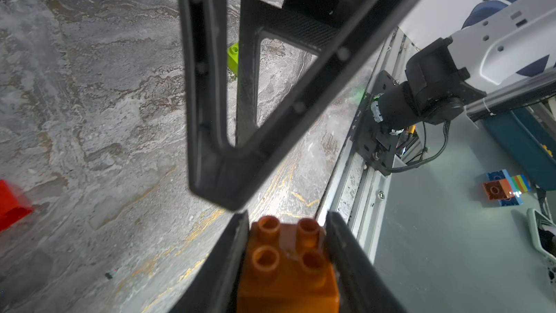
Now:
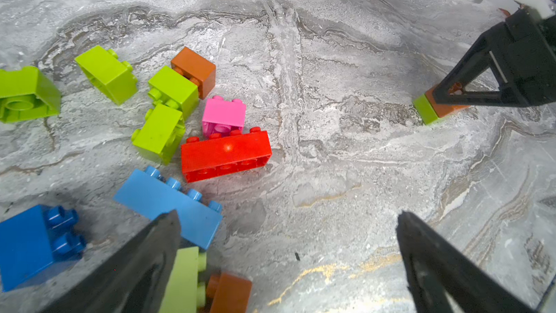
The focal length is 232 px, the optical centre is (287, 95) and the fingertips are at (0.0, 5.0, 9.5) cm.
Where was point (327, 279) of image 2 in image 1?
[150, 273]
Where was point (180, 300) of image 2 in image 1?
out of view
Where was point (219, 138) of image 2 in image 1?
out of view
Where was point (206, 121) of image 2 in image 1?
out of view
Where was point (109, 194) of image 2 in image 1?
out of view
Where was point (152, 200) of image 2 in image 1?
out of view
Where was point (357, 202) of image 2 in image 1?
[173, 185]
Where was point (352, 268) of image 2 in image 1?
[176, 246]
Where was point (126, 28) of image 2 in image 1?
out of view
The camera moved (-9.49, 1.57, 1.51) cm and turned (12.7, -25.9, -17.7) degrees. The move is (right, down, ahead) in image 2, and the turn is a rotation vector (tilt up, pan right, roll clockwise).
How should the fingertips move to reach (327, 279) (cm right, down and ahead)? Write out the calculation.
In image 1: (150, 273)
Lens distortion: small
With the camera's turn undone = (150, 273) rotated by (-12.7, 25.9, 17.7) degrees = (204, 284)
Parallax in x = 204 - 327 = -123 px
Pixels from centre = 204 - 287 = -83 px
Depth = (focal length * move right - pixels from centre * move ahead) / parallax = (232 * (-9.49) - (-83) * 1.51) / (-123) = (-2201.68 - (-125.33)) / (-123) = -2076.35 / (-123) = 16.9 cm
Right of the camera ~ 2.9 cm
Down from the camera ~ 12.6 cm
Offset = (right, down, depth) - fingertips = (2.9, 12.6, 16.9) - (0.0, 5.0, 9.5) = (2.9, 7.6, 7.4) cm
If I closed now, would that point be between the fingertips? no
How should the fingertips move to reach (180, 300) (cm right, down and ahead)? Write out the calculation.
In image 1: out of view, so can't triangulate
Depth ~ 12.5 cm
Right of the camera ~ -5.8 cm
Down from the camera ~ 10.3 cm
Offset = (right, down, depth) - fingertips = (-5.8, 10.3, 12.5) - (0.0, 5.0, 9.5) = (-5.8, 5.3, 3.0) cm
If I closed now, would that point be between the fingertips? no
